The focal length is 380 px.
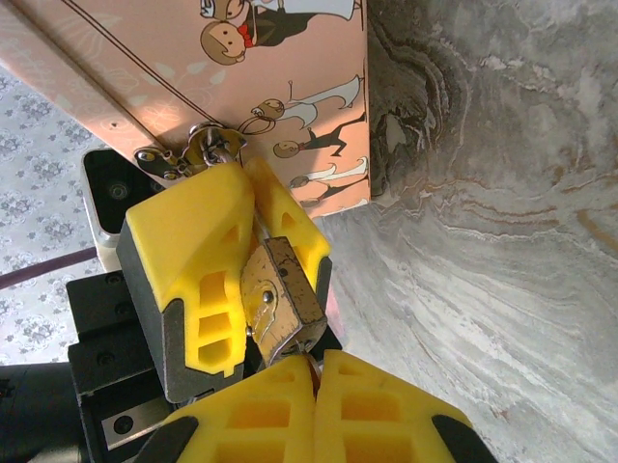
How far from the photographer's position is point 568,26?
0.082 meters

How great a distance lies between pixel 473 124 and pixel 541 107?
0.028m

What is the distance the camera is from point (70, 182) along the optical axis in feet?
2.295

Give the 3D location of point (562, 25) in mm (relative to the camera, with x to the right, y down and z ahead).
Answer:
(57, -46, 84)

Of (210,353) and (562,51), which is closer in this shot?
(562,51)

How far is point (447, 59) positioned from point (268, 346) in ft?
0.361

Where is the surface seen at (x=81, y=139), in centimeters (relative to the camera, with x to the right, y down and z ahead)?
(-43.3, -17.5, 70.7)

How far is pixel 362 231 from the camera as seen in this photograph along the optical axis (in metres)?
0.268

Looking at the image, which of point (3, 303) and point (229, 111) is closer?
point (229, 111)

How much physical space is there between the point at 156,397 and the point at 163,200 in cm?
8.1

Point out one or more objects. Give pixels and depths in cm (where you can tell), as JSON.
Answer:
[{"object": "key", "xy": [312, 357], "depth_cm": 8.9}, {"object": "pink box", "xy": [193, 68]}, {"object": "hasp", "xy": [208, 149], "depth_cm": 11.6}, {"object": "brass padlock", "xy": [280, 299], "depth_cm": 9.2}]

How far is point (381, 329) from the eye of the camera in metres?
0.269

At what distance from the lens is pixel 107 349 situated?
137 millimetres

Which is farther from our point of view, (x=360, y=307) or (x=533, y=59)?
(x=360, y=307)

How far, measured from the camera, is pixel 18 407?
16.7 cm

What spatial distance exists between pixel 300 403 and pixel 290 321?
0.024 metres

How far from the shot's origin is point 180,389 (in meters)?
0.111

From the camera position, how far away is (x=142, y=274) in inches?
4.12
